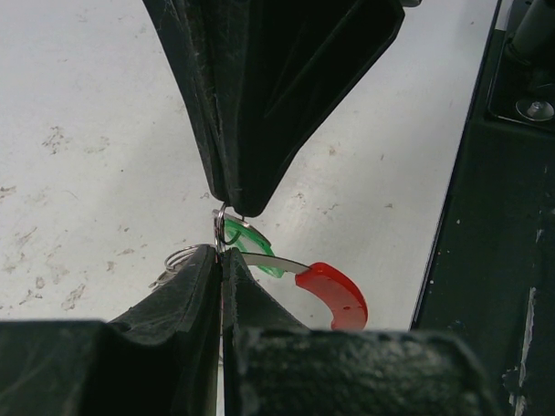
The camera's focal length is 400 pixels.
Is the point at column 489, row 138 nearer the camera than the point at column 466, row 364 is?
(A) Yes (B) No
(B) No
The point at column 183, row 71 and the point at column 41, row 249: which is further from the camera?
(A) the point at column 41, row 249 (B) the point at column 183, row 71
(A) the point at column 41, row 249
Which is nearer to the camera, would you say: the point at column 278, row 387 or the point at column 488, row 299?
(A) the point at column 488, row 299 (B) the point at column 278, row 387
(B) the point at column 278, row 387
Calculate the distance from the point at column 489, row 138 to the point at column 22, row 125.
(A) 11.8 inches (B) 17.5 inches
(B) 17.5 inches
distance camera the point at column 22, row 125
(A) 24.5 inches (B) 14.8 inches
(B) 14.8 inches
